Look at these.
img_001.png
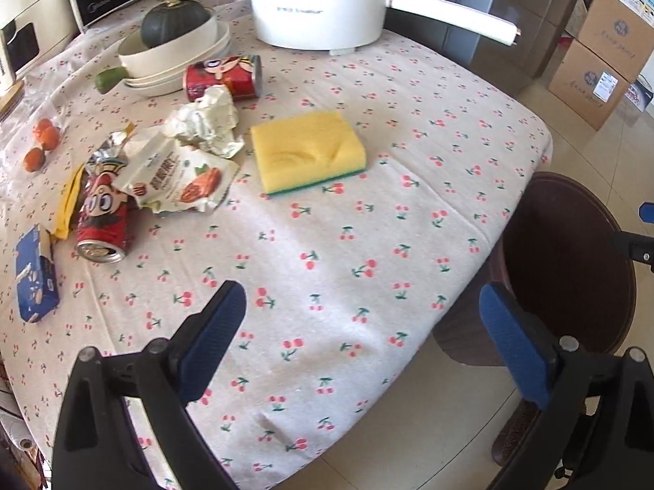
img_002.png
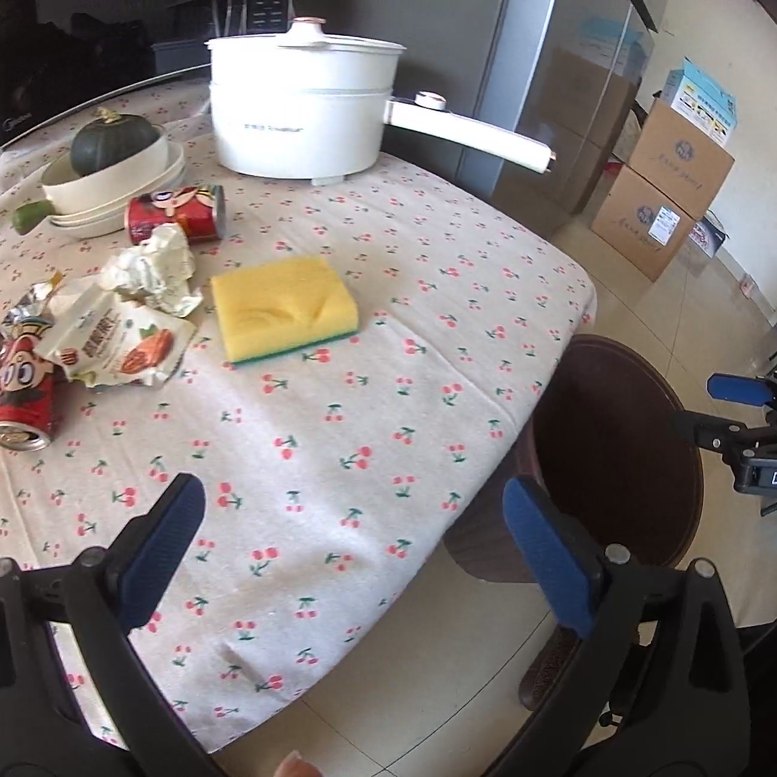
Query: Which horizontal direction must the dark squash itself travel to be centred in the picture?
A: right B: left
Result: A
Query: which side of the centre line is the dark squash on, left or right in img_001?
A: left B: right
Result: A
